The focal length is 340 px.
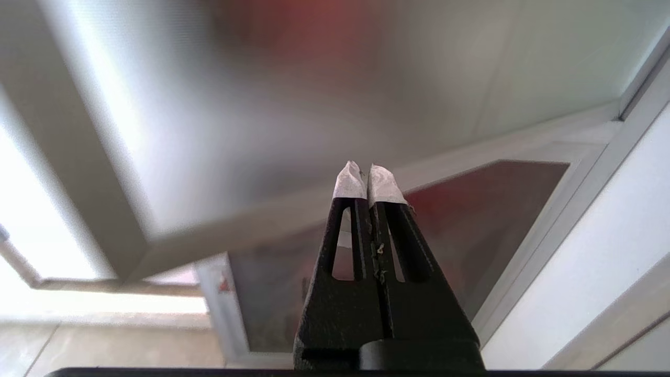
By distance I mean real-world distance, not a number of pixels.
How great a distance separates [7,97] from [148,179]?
2.72 inches

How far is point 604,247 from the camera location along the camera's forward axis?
0.51 meters

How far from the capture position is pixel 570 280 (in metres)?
0.57

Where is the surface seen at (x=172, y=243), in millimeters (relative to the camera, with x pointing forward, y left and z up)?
(221, 108, -35)

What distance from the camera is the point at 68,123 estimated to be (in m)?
0.15

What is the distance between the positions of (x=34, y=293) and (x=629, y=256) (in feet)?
4.83

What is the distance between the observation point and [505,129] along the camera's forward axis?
13.08 inches

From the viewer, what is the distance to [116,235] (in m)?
0.20

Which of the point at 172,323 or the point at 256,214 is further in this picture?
the point at 172,323

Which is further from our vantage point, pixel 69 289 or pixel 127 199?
pixel 69 289

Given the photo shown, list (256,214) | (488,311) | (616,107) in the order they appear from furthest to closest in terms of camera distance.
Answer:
(488,311) > (616,107) > (256,214)

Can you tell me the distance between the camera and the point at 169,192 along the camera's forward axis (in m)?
0.20

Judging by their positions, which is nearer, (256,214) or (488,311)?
(256,214)

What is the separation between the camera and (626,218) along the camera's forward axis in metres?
0.47

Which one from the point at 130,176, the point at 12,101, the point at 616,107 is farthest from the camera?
the point at 616,107

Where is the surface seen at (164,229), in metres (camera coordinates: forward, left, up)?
(0.212, 0.109, -0.025)

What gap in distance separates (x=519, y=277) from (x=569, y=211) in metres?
0.18

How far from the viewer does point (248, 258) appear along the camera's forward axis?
2.083ft

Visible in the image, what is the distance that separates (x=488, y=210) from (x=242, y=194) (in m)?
0.44

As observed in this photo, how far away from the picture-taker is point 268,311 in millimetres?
752

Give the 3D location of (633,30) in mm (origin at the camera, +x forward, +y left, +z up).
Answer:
(343, -304, 164)

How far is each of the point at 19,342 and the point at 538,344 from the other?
57.64 inches

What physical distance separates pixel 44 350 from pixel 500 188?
4.510ft
